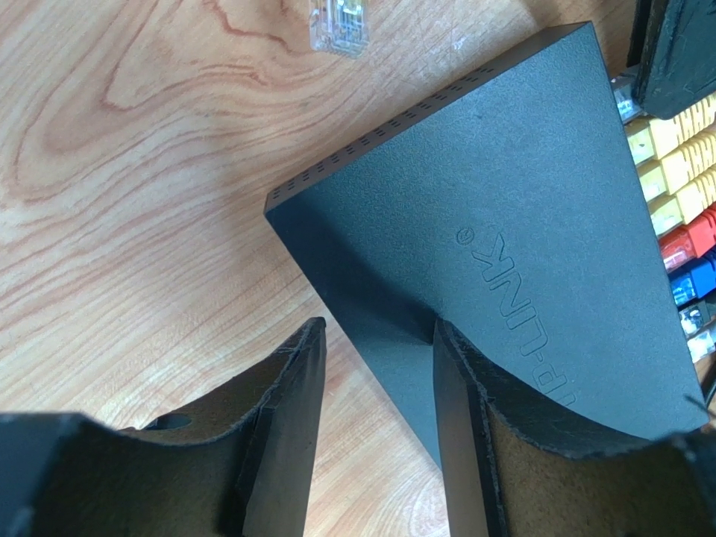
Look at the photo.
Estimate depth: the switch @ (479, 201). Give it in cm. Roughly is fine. 14 centimeters.
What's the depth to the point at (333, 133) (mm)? 148 millimeters.
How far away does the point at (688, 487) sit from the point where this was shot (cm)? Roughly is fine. 3 centimeters.
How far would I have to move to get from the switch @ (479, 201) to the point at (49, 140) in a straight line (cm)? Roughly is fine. 12 centimeters.
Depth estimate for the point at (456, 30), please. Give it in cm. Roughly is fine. 14 centimeters.
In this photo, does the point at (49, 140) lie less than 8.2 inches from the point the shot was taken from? Yes.
